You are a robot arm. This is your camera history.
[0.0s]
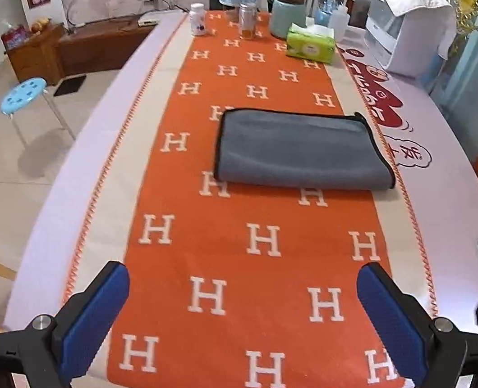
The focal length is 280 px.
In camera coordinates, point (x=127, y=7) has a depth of 74.4 inches.
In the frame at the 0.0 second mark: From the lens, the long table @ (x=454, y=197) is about 16.9 inches away.
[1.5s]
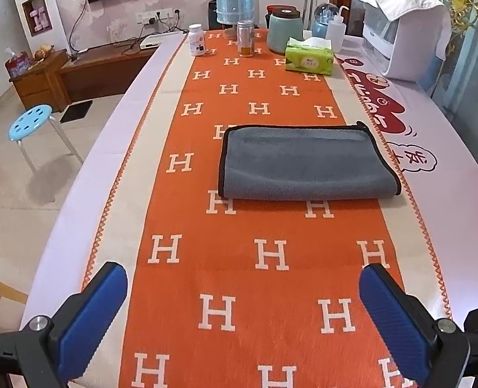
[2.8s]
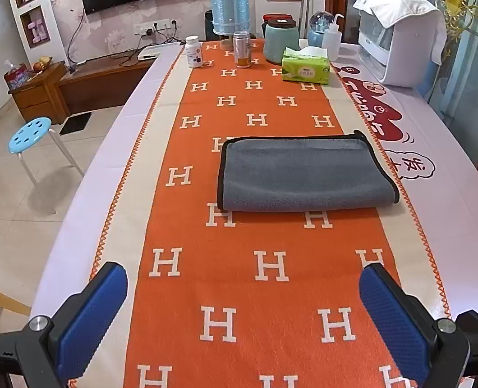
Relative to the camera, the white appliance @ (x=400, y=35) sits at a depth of 22.4 inches.
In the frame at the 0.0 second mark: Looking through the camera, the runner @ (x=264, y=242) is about 14.7 inches away.
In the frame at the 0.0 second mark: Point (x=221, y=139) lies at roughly 18.2 inches from the camera.
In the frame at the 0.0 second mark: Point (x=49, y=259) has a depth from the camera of 13.3 inches.
